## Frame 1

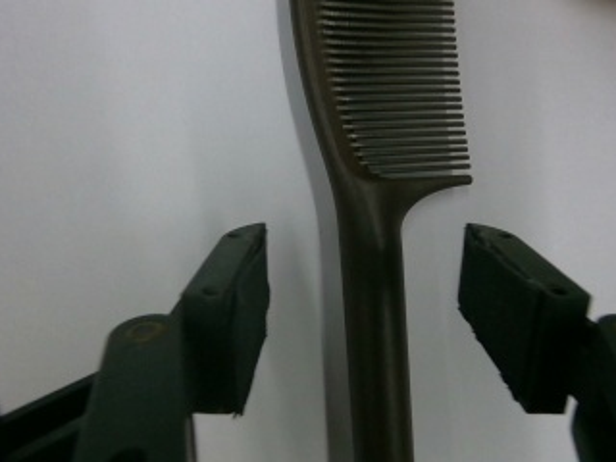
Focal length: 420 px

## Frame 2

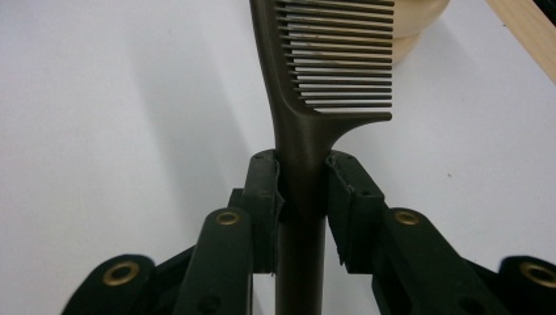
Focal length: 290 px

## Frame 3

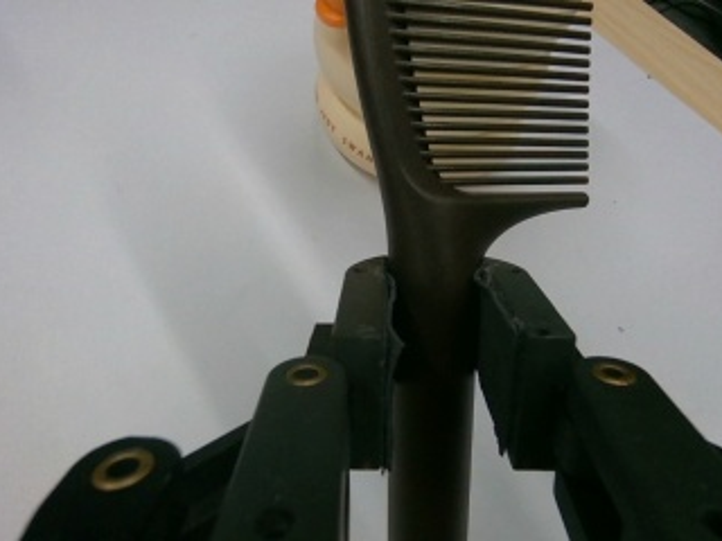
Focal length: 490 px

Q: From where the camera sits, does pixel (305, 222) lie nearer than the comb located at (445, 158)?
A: No.
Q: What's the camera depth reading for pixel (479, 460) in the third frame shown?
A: Pixel (479, 460) in the third frame shown sits 17.7 centimeters from the camera.
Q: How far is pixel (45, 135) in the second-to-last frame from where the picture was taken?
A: The estimated depth of pixel (45, 135) in the second-to-last frame from the camera is 17.4 centimeters.
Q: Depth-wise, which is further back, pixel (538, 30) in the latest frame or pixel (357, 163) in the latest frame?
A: Comparing pixel (357, 163) in the latest frame and pixel (538, 30) in the latest frame, the more distant object is pixel (357, 163) in the latest frame.
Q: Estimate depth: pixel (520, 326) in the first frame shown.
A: In camera coordinates, pixel (520, 326) in the first frame shown has a depth of 7.0 centimeters.
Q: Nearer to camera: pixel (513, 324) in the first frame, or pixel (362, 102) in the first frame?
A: Of pixel (513, 324) in the first frame and pixel (362, 102) in the first frame, the shallower in depth is pixel (513, 324) in the first frame.
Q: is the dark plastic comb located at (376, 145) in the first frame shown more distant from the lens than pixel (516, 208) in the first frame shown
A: No.
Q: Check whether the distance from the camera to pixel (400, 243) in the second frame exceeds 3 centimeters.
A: Yes.
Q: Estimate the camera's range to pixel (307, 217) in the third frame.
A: Pixel (307, 217) in the third frame sits 22.5 centimeters from the camera.
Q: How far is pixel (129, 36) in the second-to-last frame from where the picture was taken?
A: The range from the camera to pixel (129, 36) in the second-to-last frame is 20.9 centimeters.
